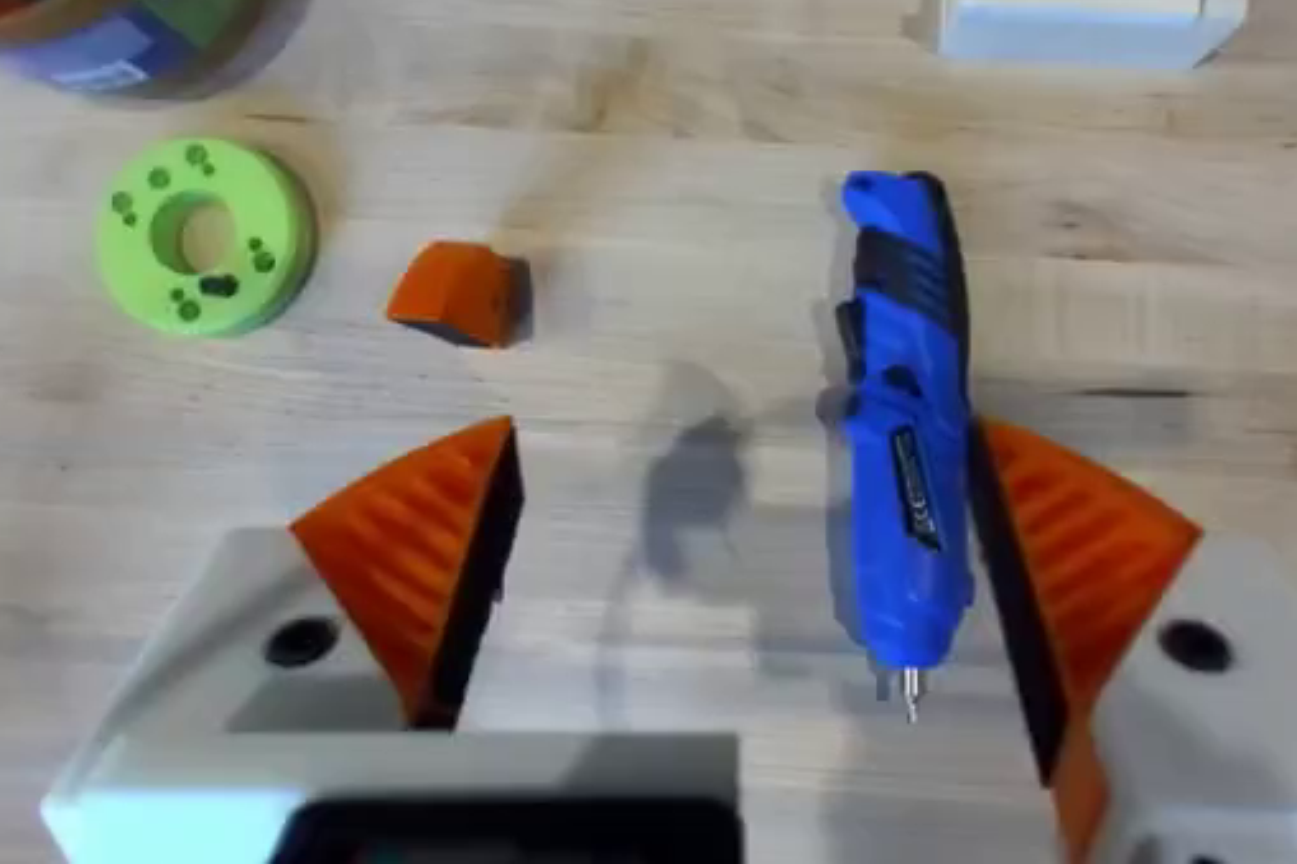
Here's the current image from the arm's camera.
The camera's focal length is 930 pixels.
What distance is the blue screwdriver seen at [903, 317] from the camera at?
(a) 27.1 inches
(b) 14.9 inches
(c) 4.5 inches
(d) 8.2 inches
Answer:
b
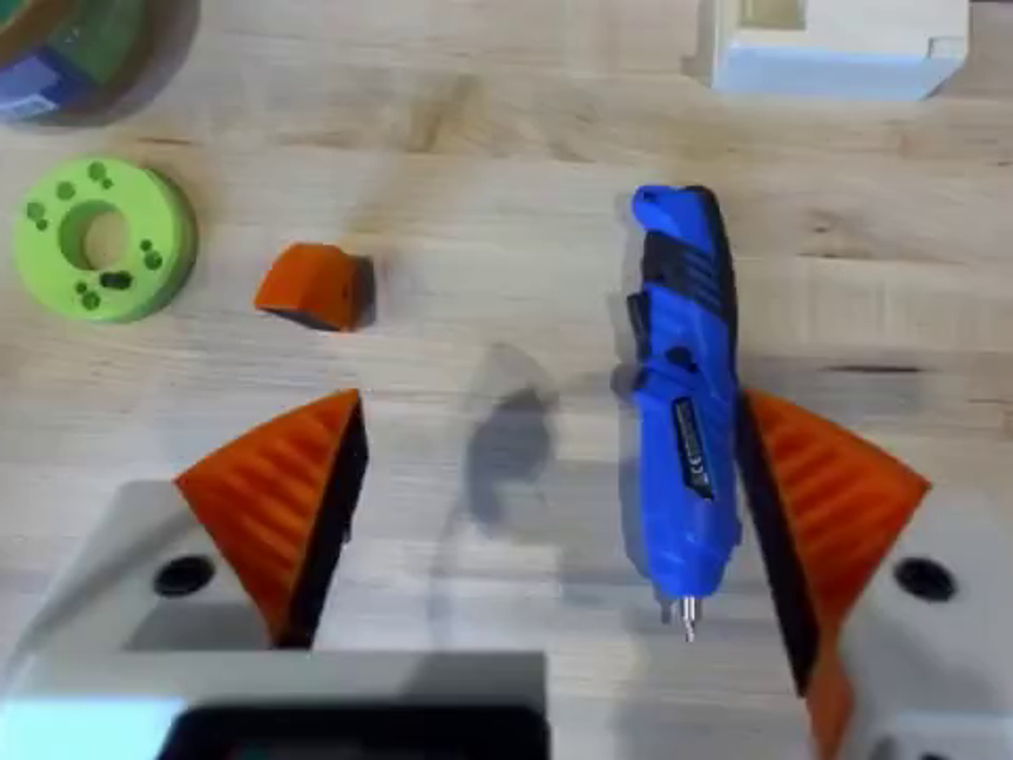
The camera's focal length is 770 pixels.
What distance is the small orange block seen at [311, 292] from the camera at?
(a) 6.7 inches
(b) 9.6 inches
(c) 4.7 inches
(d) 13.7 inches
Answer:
d
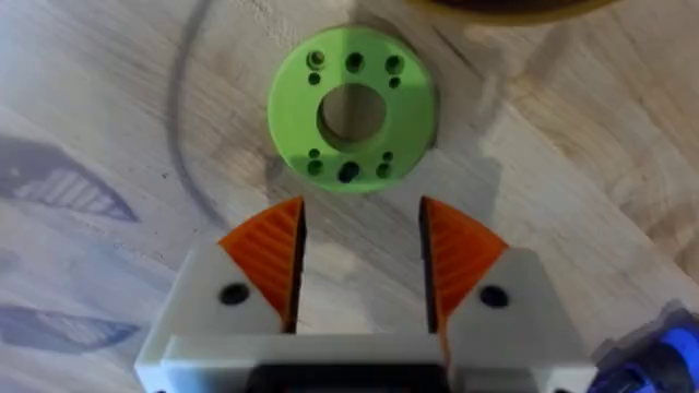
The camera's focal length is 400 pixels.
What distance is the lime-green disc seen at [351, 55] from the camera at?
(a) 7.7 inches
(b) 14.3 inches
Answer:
a
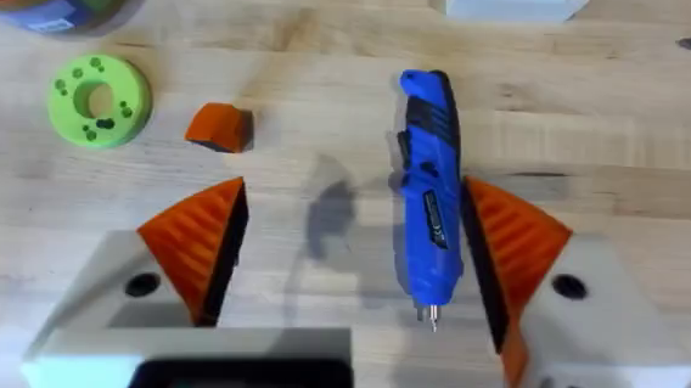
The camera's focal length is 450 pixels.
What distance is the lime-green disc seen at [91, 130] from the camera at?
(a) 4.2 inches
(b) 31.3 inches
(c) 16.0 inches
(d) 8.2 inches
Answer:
c
